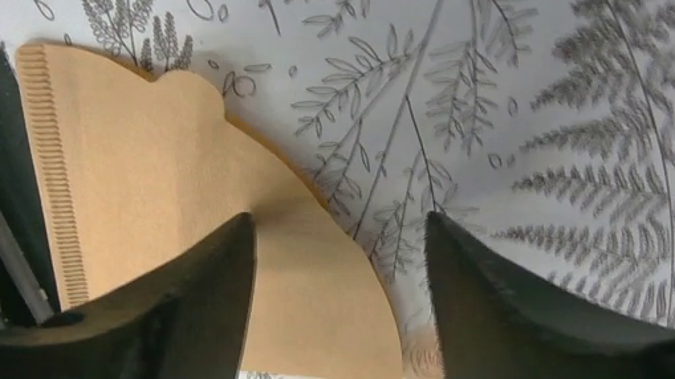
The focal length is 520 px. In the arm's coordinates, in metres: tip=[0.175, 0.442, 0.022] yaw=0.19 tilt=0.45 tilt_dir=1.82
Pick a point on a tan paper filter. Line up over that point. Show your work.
Tan paper filter: pixel (145, 167)
Going straight down, the gripper lands at: (338, 212)
Error right in the picture ≈ -0.056 m
Error up in the picture ≈ 0.015 m
Picture right, in the arm's axes = (cos(yaw), sin(yaw)) = (cos(0.19), sin(0.19)) = (0.982, 0.189)
Picture up, in the arm's axes = (-sin(yaw), cos(yaw)) = (-0.189, 0.982)
Move = error right × picture right + error up × picture up = -0.056 × (0.982, 0.189) + 0.015 × (-0.189, 0.982) = (-0.058, 0.004) m
New position = tip + move = (0.175, 0.442) + (-0.058, 0.004) = (0.117, 0.446) m
Distance to move = √((-0.058)² + 0.004²) = 0.058 m
Lined up already (within 0.02 m)? 0.058 ≥ 0.02, so no
